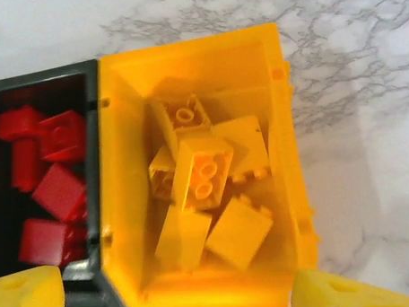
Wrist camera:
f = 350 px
Q1. The yellow bin at column 212, row 298 is on the left or the right of the end effector?
A1. right

Q2. Does the hand have to go higher or lower in its camera image to point at the yellow bin at column 212, row 298?
A2. down

